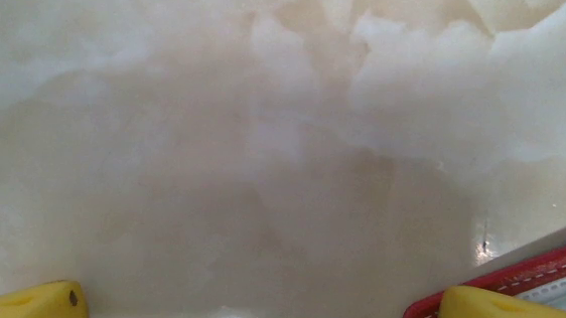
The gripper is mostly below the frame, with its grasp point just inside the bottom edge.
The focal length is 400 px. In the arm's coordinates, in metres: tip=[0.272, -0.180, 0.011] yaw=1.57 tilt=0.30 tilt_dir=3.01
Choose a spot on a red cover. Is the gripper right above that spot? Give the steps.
Red cover: at (558, 264)
Where the gripper would land: (262, 300)
Offset right in the image ≈ 0.070 m
Offset up in the image ≈ 0.010 m
Image right, in the arm's axes = (cos(yaw), sin(yaw)) = (cos(1.57), sin(1.57)) = (0.001, 1.000)
Image up, in the arm's axes = (-sin(yaw), cos(yaw)) = (-1.000, 0.001)
Move = offset right × image right + offset up × image up = 0.070 × (0.001, 1.000) + 0.010 × (-1.000, 0.001) = (-0.010, 0.070) m
New position = tip + move = (0.272, -0.180) + (-0.010, 0.070) = (0.262, -0.110) m
Length of the move = √((-0.010)² + 0.070²) = 0.071 m
Lined up (within 0.02 m)? 0.071 ≥ 0.02, so no
